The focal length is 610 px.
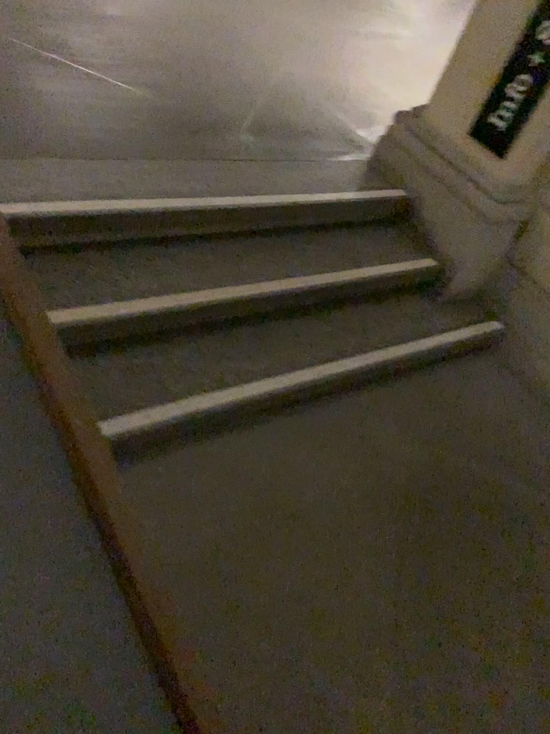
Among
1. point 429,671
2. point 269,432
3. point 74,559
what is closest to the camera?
point 74,559

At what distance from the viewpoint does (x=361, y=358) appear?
2.25m

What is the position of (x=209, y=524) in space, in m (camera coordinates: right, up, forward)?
(-0.18, -0.47, 1.72)

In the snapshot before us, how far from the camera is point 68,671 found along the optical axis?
1070 mm

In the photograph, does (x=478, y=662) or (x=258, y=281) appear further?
(x=258, y=281)

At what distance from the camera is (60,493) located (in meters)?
1.27

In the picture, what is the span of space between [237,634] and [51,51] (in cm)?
251

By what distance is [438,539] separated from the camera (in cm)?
194

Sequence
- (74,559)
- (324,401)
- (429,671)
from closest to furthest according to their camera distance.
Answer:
(74,559) → (429,671) → (324,401)

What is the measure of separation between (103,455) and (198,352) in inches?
30.6

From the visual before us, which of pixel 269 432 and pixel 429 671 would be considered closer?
pixel 429 671

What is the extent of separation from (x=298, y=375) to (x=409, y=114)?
1.50 metres

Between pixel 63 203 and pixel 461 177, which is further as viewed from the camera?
pixel 461 177

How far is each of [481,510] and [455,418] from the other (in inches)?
16.6

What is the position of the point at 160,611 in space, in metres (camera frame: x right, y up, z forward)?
(-0.21, -0.47, 1.12)

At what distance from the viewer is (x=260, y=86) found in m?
3.26

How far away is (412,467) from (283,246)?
98 centimetres

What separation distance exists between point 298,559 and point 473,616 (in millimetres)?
545

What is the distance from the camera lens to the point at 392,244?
2691 millimetres

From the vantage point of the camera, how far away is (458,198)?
2.60 metres

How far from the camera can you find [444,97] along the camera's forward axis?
2.66 metres

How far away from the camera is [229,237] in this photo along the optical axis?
2.31 metres

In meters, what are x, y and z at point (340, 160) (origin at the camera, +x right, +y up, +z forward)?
(0.31, 0.92, 2.81)
